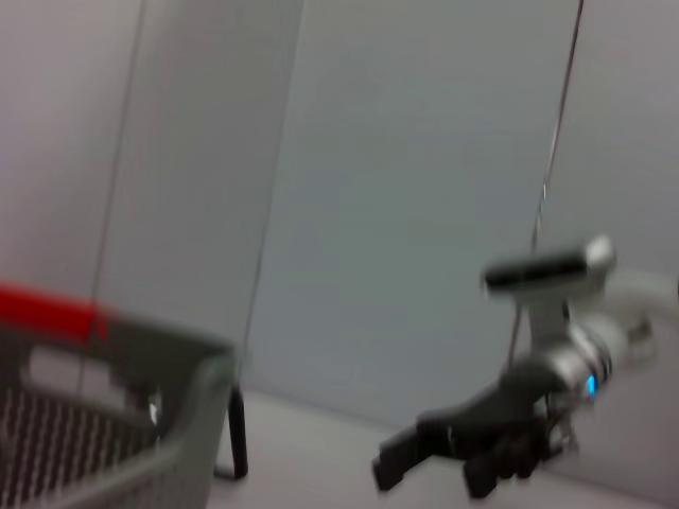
Question: between pixel (x=258, y=398) and pixel (x=196, y=268) which is further from camera
Answer: pixel (x=258, y=398)

Question: Would you say pixel (x=647, y=473) or pixel (x=81, y=42) is farther from the camera?
Answer: pixel (x=647, y=473)

Question: How far is pixel (x=40, y=217) from me, looking through this camera?
Answer: 54.2 cm

Question: Along the viewing direction, how far away is pixel (x=136, y=136)?
Answer: 63.2 cm

